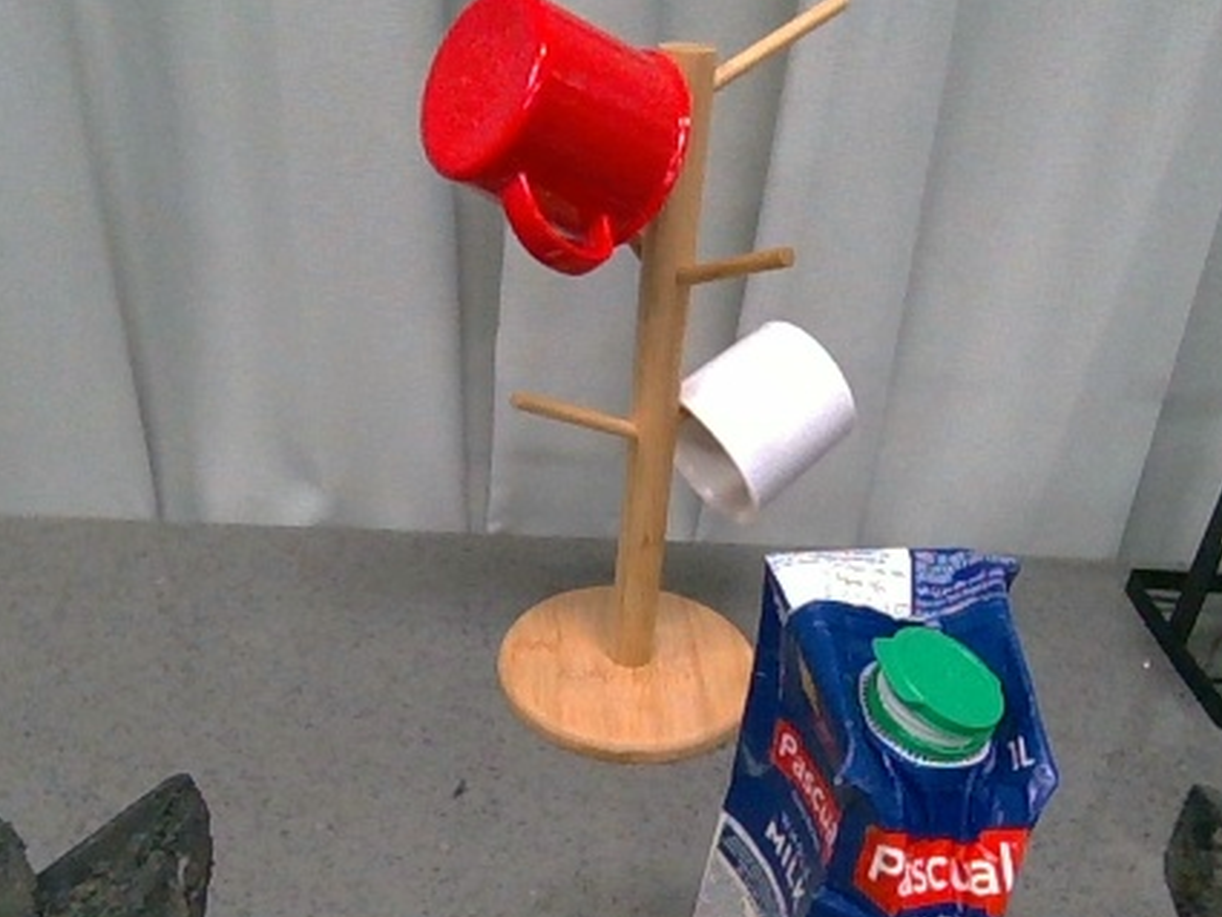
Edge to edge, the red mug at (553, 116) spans 9 centimetres.
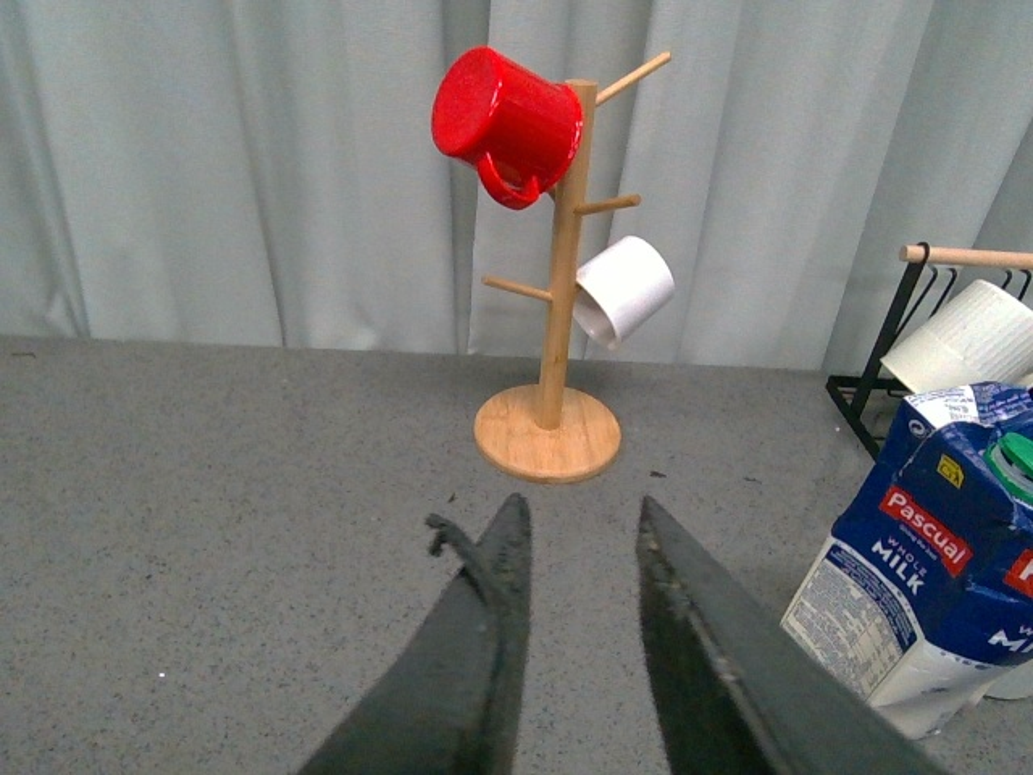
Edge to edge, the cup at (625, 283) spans 6 centimetres.
